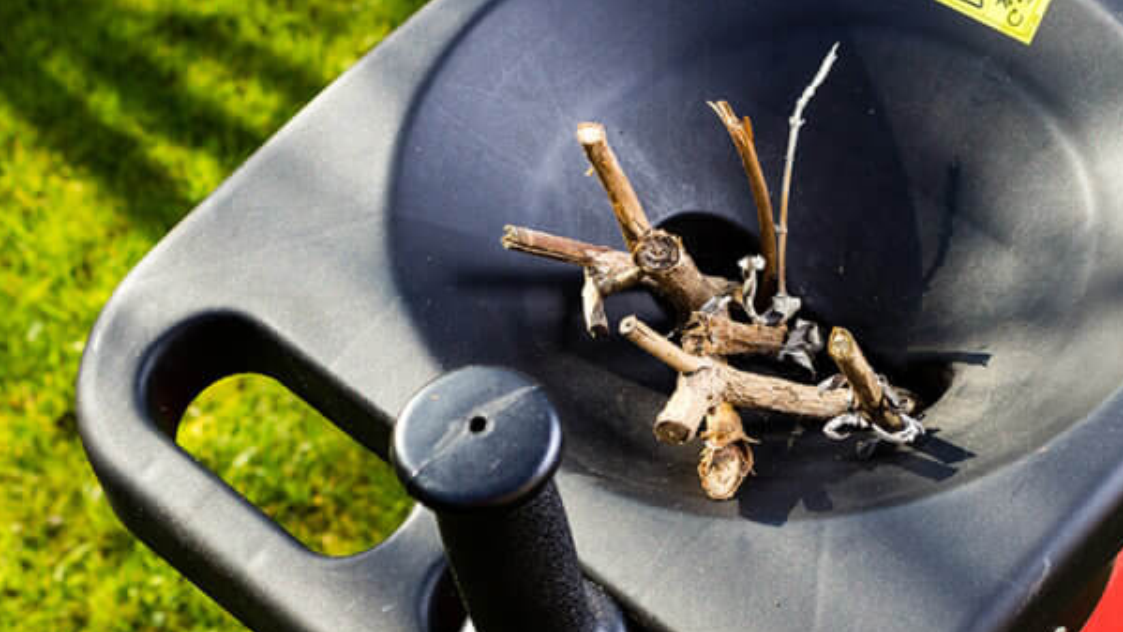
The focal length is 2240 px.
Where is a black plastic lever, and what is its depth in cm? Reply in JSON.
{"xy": [514, 565], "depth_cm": 67.1}
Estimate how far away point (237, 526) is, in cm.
76.0
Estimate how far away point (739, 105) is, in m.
0.91
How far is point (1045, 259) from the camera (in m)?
0.86
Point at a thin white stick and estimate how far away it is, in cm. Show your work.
Location: (793, 158)
Endpoints: (778, 295), (831, 44)
Size in pixels = √((831 - 778)² + (295 - 44)²) = 257 px
Physical size ≈ 10.2 cm
Depth = focal length × physical size / size in pixels = 2240 × 10.2 / 257 = 88.9 cm
